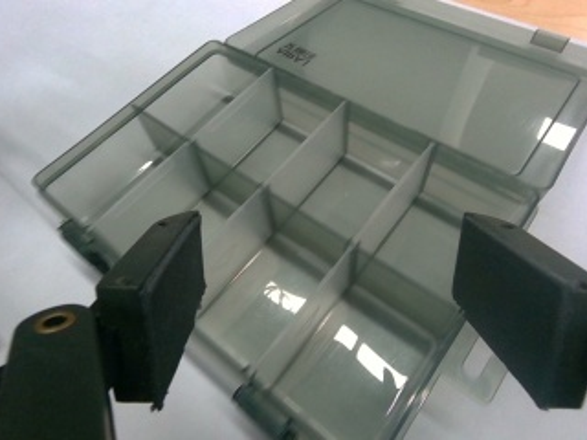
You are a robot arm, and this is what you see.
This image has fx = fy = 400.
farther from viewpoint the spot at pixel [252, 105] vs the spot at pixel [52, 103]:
the spot at pixel [52, 103]
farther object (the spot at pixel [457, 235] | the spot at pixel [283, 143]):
the spot at pixel [283, 143]
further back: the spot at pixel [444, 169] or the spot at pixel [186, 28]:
the spot at pixel [186, 28]
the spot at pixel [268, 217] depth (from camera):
195 mm
